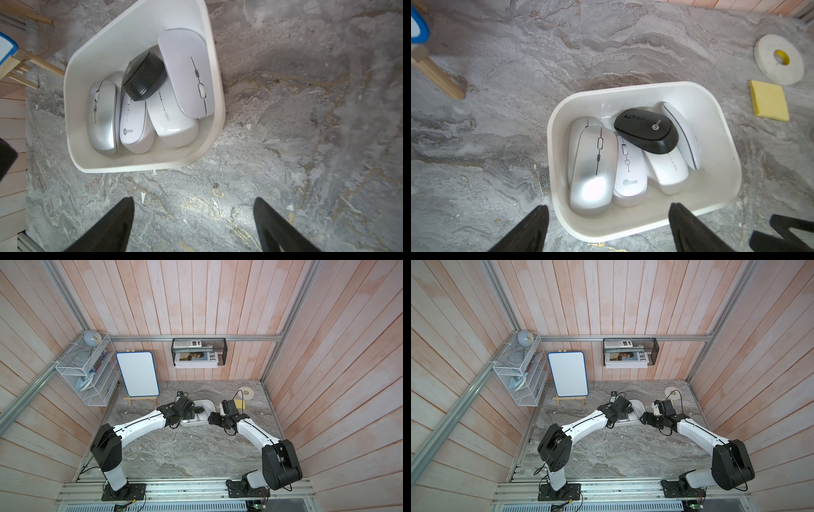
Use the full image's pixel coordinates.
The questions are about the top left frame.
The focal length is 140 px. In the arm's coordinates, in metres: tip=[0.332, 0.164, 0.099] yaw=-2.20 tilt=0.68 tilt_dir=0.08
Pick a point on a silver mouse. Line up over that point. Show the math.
Silver mouse: pixel (101, 117)
Spot straight below the gripper: (227, 170)
Offset right in the image ~ -0.190 m
Offset up in the image ~ 0.062 m
Image right, in the arm's axes = (cos(yaw), sin(yaw)) = (cos(-2.20), sin(-2.20)) = (-0.589, -0.808)
Image up, in the arm's axes = (-sin(yaw), cos(yaw)) = (0.808, -0.589)
Move = offset right * image right + offset up * image up = -0.190 * (-0.589, -0.808) + 0.062 * (0.808, -0.589) = (0.162, 0.117) m
Goal = tip + move = (0.332, 0.164) + (0.162, 0.117) = (0.494, 0.281) m
Length of the move = sqrt(0.162**2 + 0.117**2) = 0.200 m
Already lined up (within 0.02 m)? 0.200 >= 0.02, so no
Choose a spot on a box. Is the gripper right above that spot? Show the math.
Box: pixel (217, 87)
Spot straight below the gripper: (227, 170)
Offset right in the image ~ 0.010 m (measured parallel to the ground, though from here the point appears left of the landing spot)
Offset up in the image ~ 0.078 m
Image right, in the arm's axes = (cos(yaw), sin(yaw)) = (cos(-2.20), sin(-2.20)) = (-0.589, -0.808)
Image up, in the arm's axes = (-sin(yaw), cos(yaw)) = (0.808, -0.589)
Move = offset right * image right + offset up * image up = 0.010 * (-0.589, -0.808) + 0.078 * (0.808, -0.589) = (0.057, -0.054) m
Goal = tip + move = (0.332, 0.164) + (0.057, -0.054) = (0.389, 0.110) m
Length of the move = sqrt(0.057**2 + (-0.054)**2) = 0.079 m
Lined up (within 0.02 m)? 0.079 >= 0.02, so no
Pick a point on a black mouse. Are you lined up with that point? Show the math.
Black mouse: pixel (142, 76)
Spot straight below the gripper: (227, 170)
Offset right in the image ~ -0.081 m
Offset up in the image ~ 0.102 m
Image right, in the arm's axes = (cos(yaw), sin(yaw)) = (cos(-2.20), sin(-2.20)) = (-0.589, -0.808)
Image up, in the arm's axes = (-sin(yaw), cos(yaw)) = (0.808, -0.589)
Move = offset right * image right + offset up * image up = -0.081 * (-0.589, -0.808) + 0.102 * (0.808, -0.589) = (0.130, 0.005) m
Goal = tip + move = (0.332, 0.164) + (0.130, 0.005) = (0.462, 0.169) m
Length of the move = sqrt(0.130**2 + 0.005**2) = 0.130 m
Lined up (within 0.02 m)? 0.130 >= 0.02, so no
